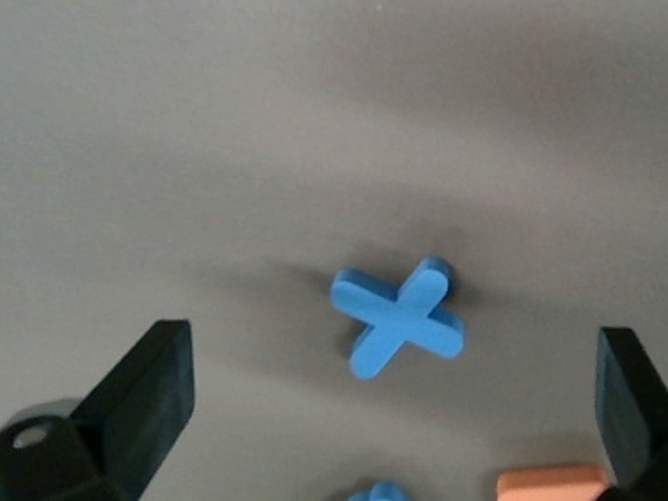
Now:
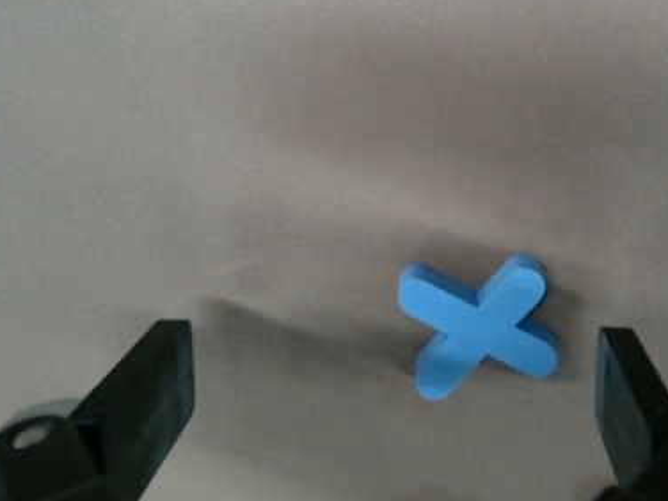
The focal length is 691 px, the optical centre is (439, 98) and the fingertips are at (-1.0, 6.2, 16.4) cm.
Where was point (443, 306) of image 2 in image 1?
[367, 303]
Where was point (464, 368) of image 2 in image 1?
[388, 352]
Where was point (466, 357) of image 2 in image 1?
[389, 344]
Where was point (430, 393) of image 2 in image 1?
[362, 373]
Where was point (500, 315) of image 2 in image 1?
[413, 308]
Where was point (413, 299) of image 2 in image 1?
[342, 299]
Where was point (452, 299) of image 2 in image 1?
[374, 297]
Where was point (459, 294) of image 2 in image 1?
[380, 292]
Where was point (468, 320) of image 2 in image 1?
[388, 314]
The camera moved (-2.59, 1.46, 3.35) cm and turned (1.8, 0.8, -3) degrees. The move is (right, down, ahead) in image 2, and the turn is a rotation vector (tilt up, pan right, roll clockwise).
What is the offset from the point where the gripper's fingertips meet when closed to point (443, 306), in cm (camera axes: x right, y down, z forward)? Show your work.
Match in image 1: (367, 303)
Lens distortion: small
Without the rotation = (367, 303) rotated by (-1.8, -0.8, 3) degrees = (345, 323)
Parallax in x = 345 - 443 = -98 px
Pixels from centre = 345 - 439 = -94 px
Depth = (focal length * move right - pixels from centre * move ahead) / parallax = (691 * (-2.59) - (-94) * 3.35) / (-98) = (-1789.69 - (-314.9)) / (-98) = -1474.79 / (-98) = 15.0 cm
Right of the camera = (x - centre x) * depth / focal length = (443 - 439) * 15.0 / 691 = 0.1 cm
Down from the camera = (y - centre y) * depth / focal length = (306 - 98) * 15.0 / 691 = 4.5 cm
Offset = (right, down, depth) - fingertips = (0.1, 4.5, 15.0) - (-1.0, 6.2, 16.4) = (1.1, -1.7, -1.4) cm
If I closed now, would that point be between the fingertips? maybe
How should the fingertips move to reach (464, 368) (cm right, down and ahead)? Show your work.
Match in image 1: (388, 352)
Lens distortion: small
Without the rotation = (388, 352) rotated by (-1.8, -0.8, 3) degrees = (364, 374)
Parallax in x = 364 - 464 = -100 px
Pixels from centre = 364 - 439 = -75 px
Depth = (focal length * move right - pixels from centre * move ahead) / parallax = (691 * (-2.59) - (-75) * 3.35) / (-100) = (-1789.69 - (-251.25)) / (-100) = -1538.44 / (-100) = 15.4 cm
Right of the camera = (x - centre x) * depth / focal length = (464 - 439) * 15.4 / 691 = 0.6 cm
Down from the camera = (y - centre y) * depth / focal length = (368 - 98) * 15.4 / 691 = 6.0 cm
Offset = (right, down, depth) - fingertips = (0.6, 6.0, 15.4) - (-1.0, 6.2, 16.4) = (1.6, -0.2, -1.0) cm
If I closed now, would that point be between the fingertips? yes
